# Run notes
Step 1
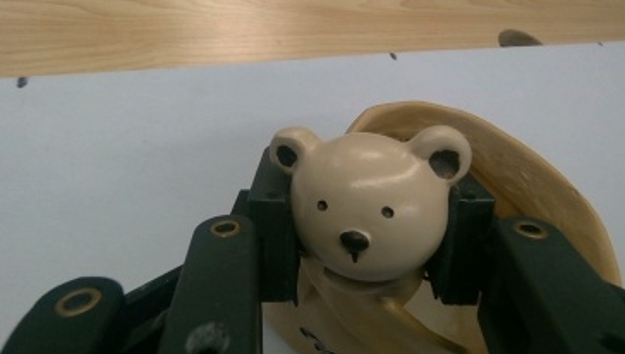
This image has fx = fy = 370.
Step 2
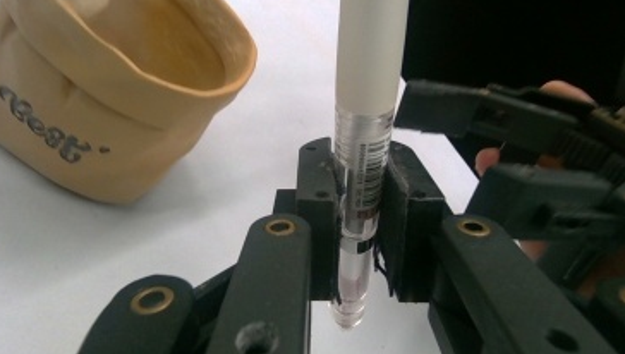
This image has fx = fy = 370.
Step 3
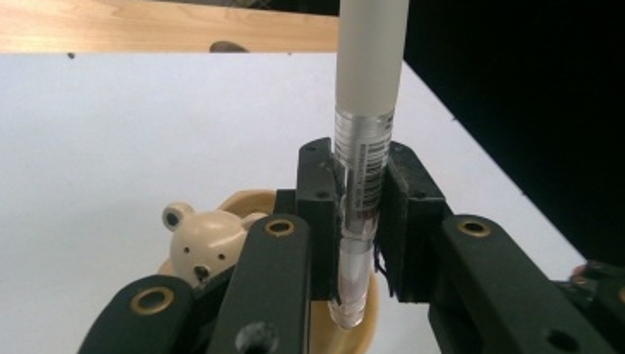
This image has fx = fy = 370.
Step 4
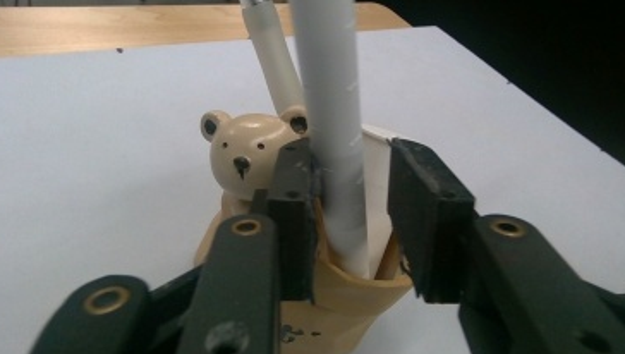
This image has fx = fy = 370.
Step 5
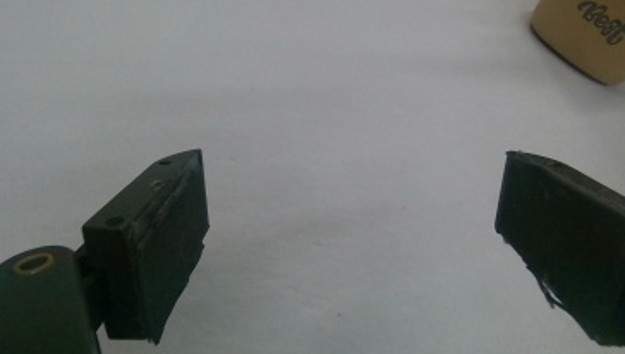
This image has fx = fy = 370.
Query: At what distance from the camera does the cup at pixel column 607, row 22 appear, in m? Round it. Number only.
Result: 0.22
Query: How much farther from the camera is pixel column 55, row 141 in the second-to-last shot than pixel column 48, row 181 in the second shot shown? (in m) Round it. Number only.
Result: 0.06
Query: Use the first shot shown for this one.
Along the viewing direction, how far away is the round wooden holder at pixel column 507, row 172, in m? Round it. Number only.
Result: 0.09
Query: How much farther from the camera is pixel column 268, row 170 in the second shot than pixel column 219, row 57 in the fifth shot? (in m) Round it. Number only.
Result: 0.06
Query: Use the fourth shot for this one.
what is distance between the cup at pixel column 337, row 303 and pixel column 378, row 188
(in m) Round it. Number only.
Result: 0.04
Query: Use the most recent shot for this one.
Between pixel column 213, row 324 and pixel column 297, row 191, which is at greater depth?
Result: pixel column 297, row 191
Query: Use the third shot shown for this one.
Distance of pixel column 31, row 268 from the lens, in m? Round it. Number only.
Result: 0.17
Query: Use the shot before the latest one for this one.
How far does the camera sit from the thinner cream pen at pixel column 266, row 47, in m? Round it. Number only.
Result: 0.12
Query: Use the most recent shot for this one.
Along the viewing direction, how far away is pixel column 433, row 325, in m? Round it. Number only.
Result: 0.13
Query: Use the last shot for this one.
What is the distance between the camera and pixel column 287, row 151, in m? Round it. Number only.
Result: 0.15
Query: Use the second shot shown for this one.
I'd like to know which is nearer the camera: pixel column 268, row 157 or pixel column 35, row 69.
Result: pixel column 35, row 69
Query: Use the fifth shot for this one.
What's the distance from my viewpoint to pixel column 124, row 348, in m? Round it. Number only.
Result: 0.11
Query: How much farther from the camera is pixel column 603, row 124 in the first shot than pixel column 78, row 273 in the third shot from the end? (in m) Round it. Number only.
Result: 0.07
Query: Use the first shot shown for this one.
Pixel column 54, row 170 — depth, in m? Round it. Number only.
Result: 0.16
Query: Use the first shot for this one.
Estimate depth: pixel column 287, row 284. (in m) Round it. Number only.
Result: 0.08
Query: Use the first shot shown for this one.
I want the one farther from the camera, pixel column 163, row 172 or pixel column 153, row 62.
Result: pixel column 153, row 62
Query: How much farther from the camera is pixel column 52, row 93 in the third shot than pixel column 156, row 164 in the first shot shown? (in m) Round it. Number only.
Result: 0.06
